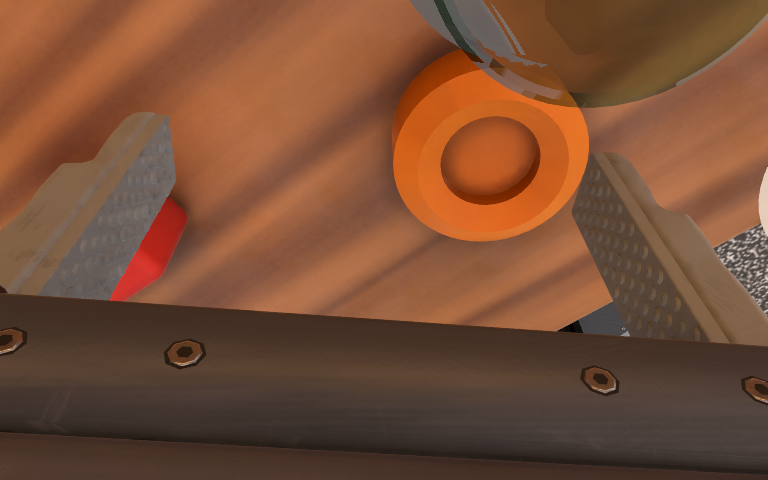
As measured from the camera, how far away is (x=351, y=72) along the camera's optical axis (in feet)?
0.72

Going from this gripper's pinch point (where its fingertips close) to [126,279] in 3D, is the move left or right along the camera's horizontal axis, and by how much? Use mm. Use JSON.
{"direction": "left", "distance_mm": 94}

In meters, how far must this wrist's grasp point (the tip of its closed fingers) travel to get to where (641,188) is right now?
0.07

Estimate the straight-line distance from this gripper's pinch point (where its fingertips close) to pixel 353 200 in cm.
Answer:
9.0

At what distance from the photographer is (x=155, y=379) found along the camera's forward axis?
0.07 meters

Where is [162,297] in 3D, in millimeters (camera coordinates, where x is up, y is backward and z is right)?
(-27, -283, -105)

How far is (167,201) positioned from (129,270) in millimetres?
37

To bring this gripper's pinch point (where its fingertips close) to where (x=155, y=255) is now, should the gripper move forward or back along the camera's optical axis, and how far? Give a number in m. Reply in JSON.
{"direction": "forward", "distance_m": 0.059}

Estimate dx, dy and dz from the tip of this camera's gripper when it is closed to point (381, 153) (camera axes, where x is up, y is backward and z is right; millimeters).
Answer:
(15, -77, 0)

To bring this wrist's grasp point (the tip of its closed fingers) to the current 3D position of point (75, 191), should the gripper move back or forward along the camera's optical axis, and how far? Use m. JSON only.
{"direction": "back", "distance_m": 0.044}

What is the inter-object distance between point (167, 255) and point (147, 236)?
0.034 feet

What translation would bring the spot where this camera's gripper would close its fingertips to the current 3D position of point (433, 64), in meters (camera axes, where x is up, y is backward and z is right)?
(0.043, -0.053, 0.019)

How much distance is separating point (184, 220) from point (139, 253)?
35 millimetres

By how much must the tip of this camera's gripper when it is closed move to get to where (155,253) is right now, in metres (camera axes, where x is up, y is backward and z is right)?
(-0.025, -0.060, -0.084)

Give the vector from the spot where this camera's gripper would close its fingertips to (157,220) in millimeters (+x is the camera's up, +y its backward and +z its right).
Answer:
(-13, -70, -87)

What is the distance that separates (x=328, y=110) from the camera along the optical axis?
0.23m

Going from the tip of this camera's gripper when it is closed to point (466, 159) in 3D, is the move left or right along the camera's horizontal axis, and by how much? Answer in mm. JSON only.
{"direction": "right", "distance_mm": 32}

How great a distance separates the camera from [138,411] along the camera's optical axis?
6.3cm

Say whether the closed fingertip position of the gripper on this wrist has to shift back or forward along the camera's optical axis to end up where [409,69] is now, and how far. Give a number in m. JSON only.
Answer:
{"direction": "forward", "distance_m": 0.057}

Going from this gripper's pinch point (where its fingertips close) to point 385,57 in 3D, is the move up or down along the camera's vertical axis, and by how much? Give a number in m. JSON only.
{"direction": "up", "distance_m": 0.046}
